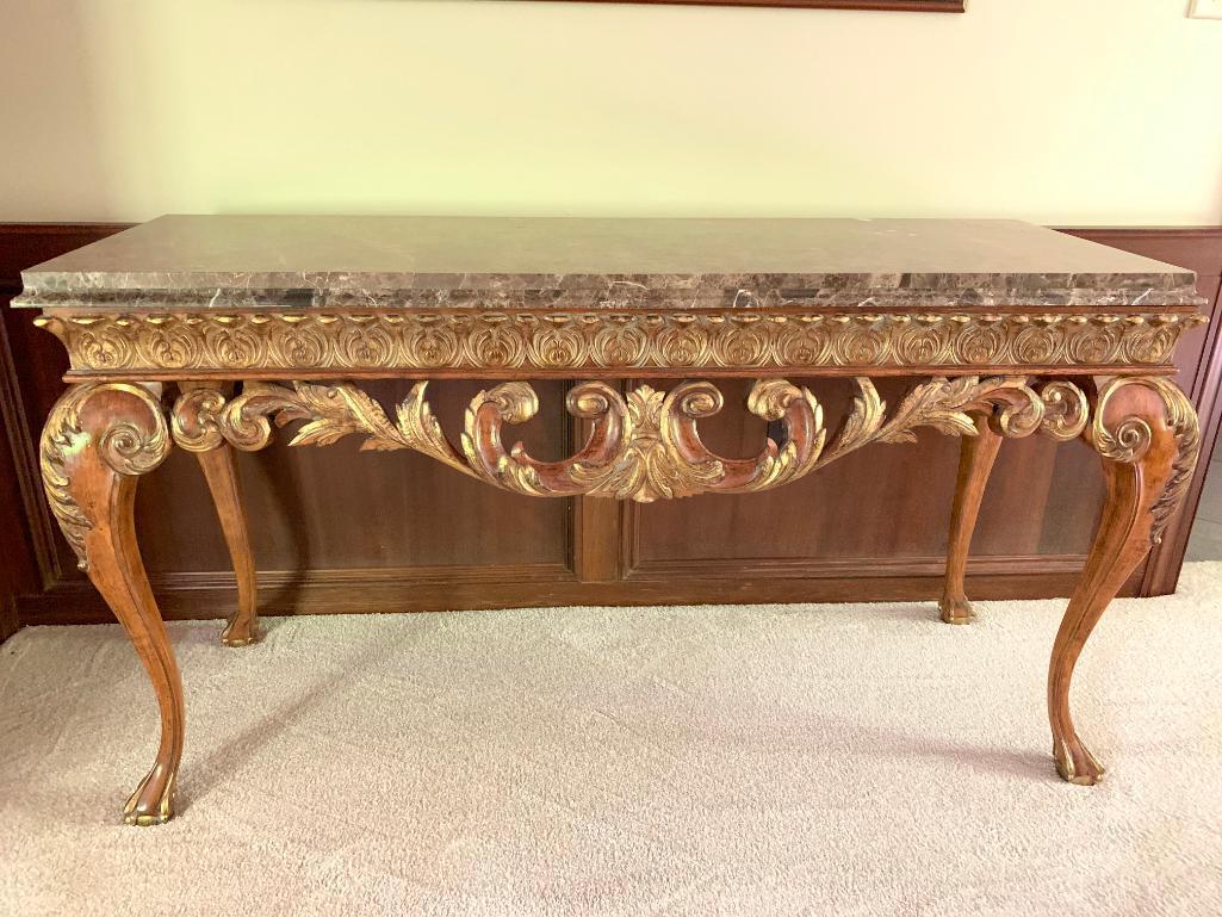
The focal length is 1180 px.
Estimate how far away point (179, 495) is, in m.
2.488
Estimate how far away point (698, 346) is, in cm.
180.2
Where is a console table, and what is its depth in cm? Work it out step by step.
Location: (605, 320)
Endpoints: (66, 379), (1170, 371)
Size in the image = sqrt((1170 - 66)^2 + (379 - 371)^2) = 1104 px
Physical size: about 170.6 cm
Distance from the camera = focal length * physical size / size in the image = 1180 * 170.6 / 1104 = 182.3 cm
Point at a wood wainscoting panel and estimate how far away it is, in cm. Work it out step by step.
Location: (870, 508)
Endpoints: (625, 515), (1102, 496)
Size in the image = sqrt((1102 - 625)^2 + (515 - 496)^2) = 477 px
Physical size: about 107.1 cm
Distance from the camera = focal length * physical size / size in the image = 1180 * 107.1 / 477 = 264.9 cm
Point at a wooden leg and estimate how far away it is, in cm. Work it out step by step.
Location: (110, 547)
Endpoints: (88, 386), (165, 819)
Size in the image = sqrt((165 - 88)^2 + (819 - 386)^2) = 440 px
Physical size: about 67.5 cm
Distance from the camera = focal length * physical size / size in the image = 1180 * 67.5 / 440 = 181.0 cm
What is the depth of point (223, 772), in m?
2.104
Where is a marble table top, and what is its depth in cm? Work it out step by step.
Location: (596, 268)
Endpoints: (32, 268), (1186, 277)
Size in the image = sqrt((1186 - 32)^2 + (277 - 268)^2) = 1154 px
Physical size: about 175.0 cm
Distance from the camera = focal length * physical size / size in the image = 1180 * 175.0 / 1154 = 178.9 cm
